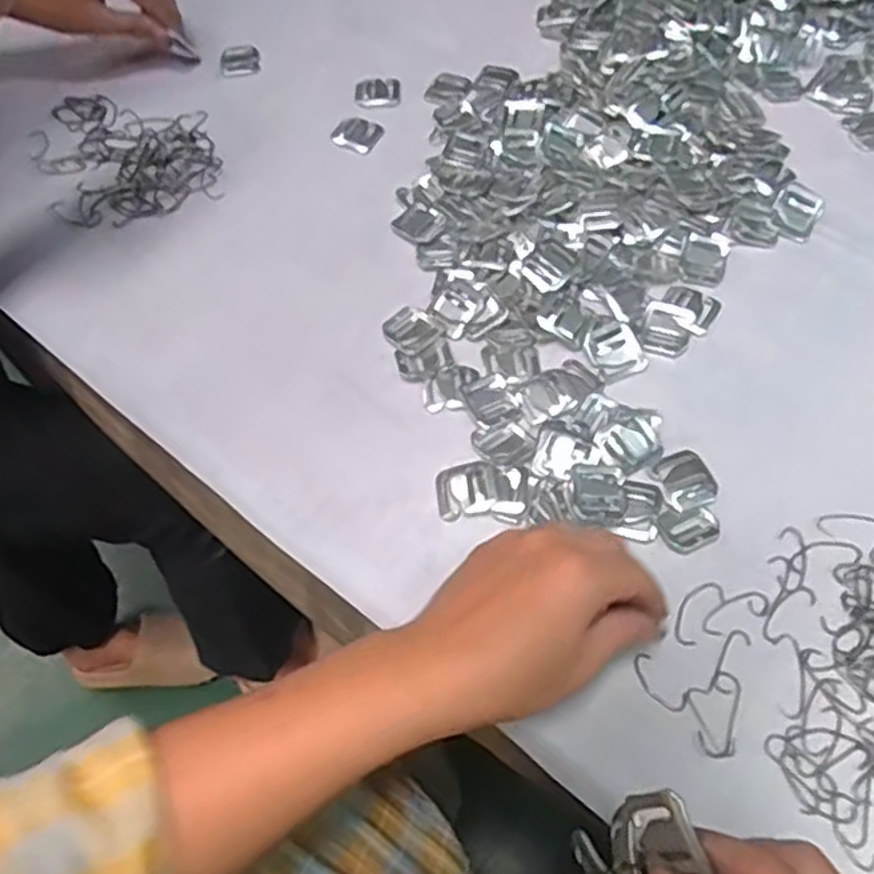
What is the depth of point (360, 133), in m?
0.60
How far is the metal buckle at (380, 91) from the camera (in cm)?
62.4
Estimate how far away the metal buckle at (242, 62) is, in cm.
65.1
